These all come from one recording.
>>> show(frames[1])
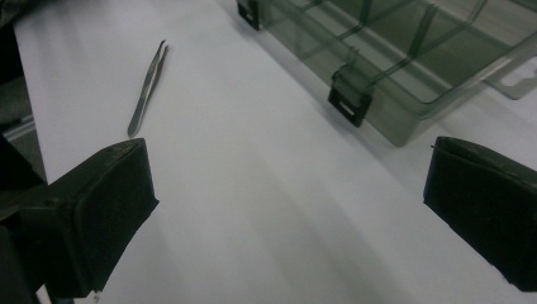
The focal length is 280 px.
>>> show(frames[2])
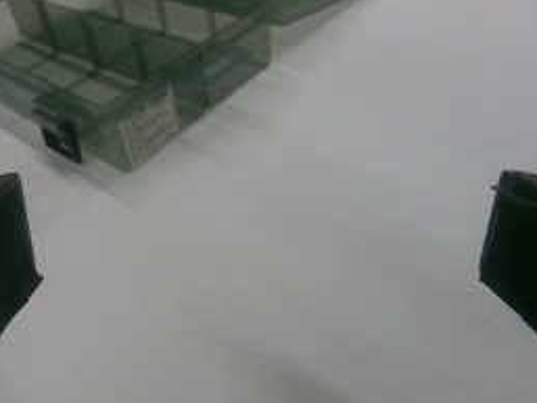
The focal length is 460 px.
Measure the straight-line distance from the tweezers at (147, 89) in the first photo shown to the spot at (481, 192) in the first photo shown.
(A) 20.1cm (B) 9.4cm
(A) 20.1cm
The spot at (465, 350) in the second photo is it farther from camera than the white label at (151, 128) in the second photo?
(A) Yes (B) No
(B) No
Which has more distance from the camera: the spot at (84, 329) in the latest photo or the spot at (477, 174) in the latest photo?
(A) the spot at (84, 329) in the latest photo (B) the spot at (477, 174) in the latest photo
(B) the spot at (477, 174) in the latest photo
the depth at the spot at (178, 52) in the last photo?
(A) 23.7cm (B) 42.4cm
(A) 23.7cm
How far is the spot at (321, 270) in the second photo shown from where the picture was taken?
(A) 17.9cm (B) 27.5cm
(A) 17.9cm
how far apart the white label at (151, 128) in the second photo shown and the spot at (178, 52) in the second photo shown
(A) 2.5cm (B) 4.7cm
(B) 4.7cm
